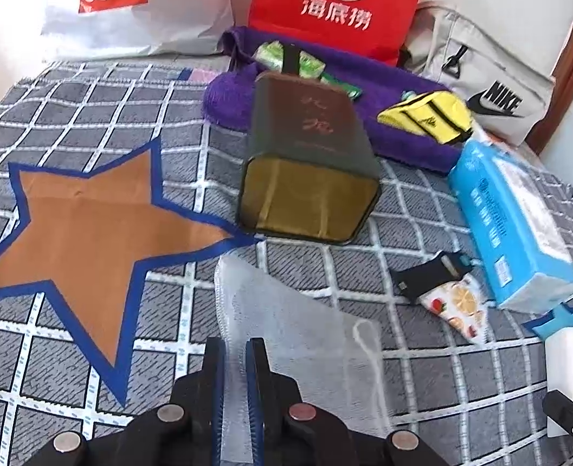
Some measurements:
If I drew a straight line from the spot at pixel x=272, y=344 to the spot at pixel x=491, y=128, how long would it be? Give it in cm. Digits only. 56.8
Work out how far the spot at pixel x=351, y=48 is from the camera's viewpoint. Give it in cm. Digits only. 42.7
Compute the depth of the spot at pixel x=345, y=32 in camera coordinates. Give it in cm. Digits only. 40.8
